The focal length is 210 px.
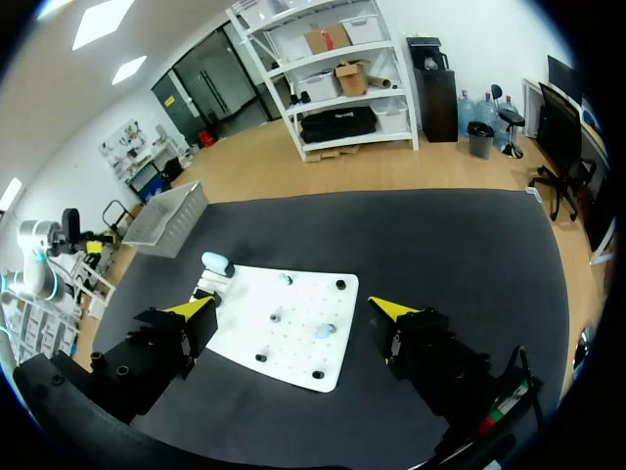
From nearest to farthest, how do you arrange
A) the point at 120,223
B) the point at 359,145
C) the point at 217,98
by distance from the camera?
the point at 359,145 → the point at 120,223 → the point at 217,98

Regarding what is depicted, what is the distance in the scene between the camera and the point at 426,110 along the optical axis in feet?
4.566

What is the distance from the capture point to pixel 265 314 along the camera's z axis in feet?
0.925

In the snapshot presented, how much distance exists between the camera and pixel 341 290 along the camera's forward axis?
0.267 metres

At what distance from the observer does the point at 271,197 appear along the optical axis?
188.2cm

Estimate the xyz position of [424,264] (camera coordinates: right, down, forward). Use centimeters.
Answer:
(17.3, 5.0, 24.5)

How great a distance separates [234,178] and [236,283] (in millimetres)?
2347

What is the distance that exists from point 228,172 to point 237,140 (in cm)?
136.4

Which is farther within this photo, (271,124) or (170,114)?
(170,114)

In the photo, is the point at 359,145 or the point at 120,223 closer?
the point at 359,145

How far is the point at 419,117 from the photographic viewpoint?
5.546 ft

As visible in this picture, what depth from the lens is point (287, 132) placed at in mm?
2873

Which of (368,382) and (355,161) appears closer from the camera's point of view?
(368,382)

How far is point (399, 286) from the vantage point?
0.242 meters

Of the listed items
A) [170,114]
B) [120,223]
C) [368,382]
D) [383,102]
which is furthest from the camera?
[170,114]

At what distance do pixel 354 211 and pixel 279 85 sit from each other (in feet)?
10.839

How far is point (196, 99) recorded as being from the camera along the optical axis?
3.476 metres

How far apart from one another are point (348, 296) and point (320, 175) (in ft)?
5.468

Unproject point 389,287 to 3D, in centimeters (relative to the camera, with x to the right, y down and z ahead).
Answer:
(11.9, 7.7, 24.7)

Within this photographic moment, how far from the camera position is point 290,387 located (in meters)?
0.203

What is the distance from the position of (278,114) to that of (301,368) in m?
4.036

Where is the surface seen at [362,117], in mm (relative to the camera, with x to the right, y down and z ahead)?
(578, -1026, 1644)

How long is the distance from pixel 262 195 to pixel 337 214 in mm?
1669
